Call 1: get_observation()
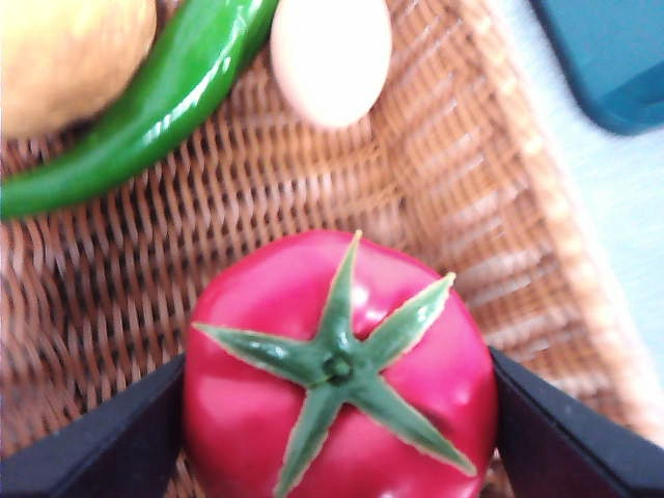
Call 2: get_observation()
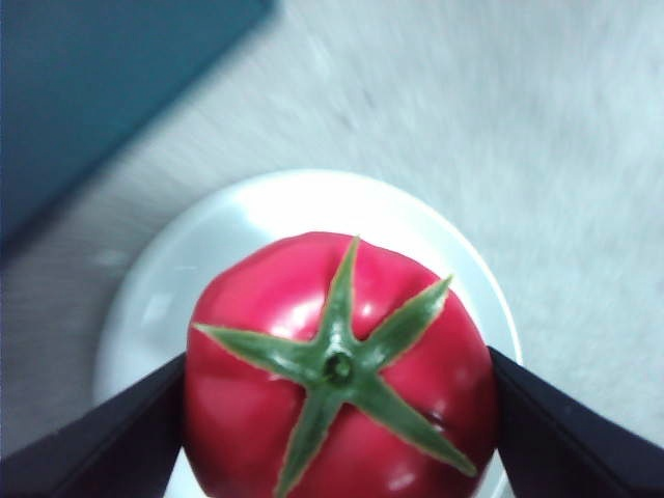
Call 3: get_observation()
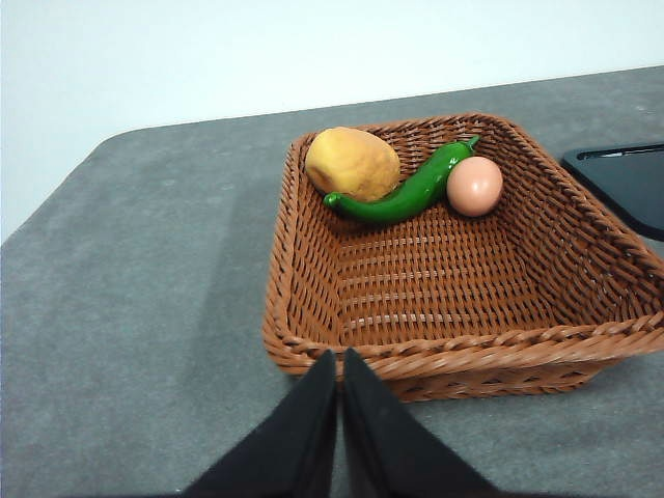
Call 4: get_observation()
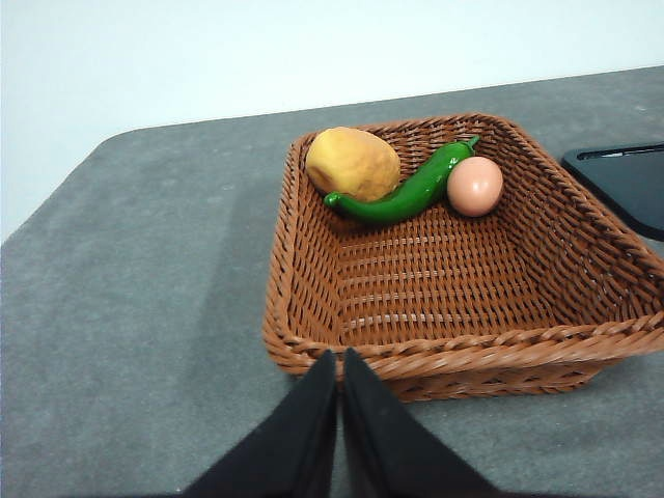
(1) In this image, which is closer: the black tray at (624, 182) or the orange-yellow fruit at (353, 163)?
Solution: Comparing the black tray at (624, 182) with the orange-yellow fruit at (353, 163), the nearer to the camera is the orange-yellow fruit.
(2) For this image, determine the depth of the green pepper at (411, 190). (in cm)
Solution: The green pepper at (411, 190) lies at roughly 38.1 cm from the camera.
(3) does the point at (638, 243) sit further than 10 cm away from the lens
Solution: yes
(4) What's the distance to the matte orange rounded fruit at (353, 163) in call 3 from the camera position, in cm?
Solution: In camera coordinates, the matte orange rounded fruit at (353, 163) in call 3 has a depth of 34.9 cm.
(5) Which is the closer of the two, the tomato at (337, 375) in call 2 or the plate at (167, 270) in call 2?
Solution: Between the plate at (167, 270) in call 2 and the tomato at (337, 375) in call 2, the nearer to the camera turns out to be the tomato.
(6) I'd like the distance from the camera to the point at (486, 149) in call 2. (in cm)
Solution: The z-distance from the camera to the point at (486, 149) in call 2 is 29.7 cm.
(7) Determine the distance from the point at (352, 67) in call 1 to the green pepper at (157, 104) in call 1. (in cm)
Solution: Measured point to point, the point at (352, 67) in call 1 and the green pepper at (157, 104) in call 1 are 6.8 cm apart.
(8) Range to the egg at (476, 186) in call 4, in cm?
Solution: The distance between the camera and the egg at (476, 186) in call 4 comes out to 36.0 cm.
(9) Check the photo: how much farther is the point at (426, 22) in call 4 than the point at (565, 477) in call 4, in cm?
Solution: The point at (426, 22) in call 4 sits deeper in the scene than the point at (565, 477) in call 4, by 45.0 cm.
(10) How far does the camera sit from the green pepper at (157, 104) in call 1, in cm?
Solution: Looking through the camera, the green pepper at (157, 104) in call 1 is about 16.3 cm away.
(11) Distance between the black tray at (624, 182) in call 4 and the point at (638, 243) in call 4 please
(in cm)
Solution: The segment joining the black tray at (624, 182) in call 4 and the point at (638, 243) in call 4 has a length of 21.3 cm.
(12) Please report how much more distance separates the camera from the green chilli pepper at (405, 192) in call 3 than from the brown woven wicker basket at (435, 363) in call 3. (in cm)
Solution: With the brown woven wicker basket at (435, 363) in call 3 set to zero depth, the green chilli pepper at (405, 192) in call 3 sits at 18.4 cm.
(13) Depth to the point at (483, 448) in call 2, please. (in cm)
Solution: The distance between the lens and the point at (483, 448) in call 2 is 10.3 cm.
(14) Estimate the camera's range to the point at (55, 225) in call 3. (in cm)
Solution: Judging by eye, the point at (55, 225) in call 3 is 46.2 cm from the camera.
